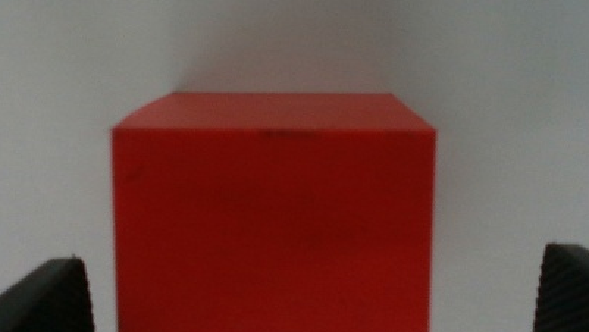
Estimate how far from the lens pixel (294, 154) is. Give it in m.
About 0.097 metres.
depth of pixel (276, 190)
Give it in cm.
Its depth is about 9.8 centimetres.
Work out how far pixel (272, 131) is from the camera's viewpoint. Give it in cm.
Around 9.7 centimetres.
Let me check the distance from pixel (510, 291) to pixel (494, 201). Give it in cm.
Roughly 2.2 centimetres.
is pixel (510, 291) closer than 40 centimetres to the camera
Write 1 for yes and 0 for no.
1
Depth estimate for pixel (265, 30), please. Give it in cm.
Its depth is about 14.7 centimetres.
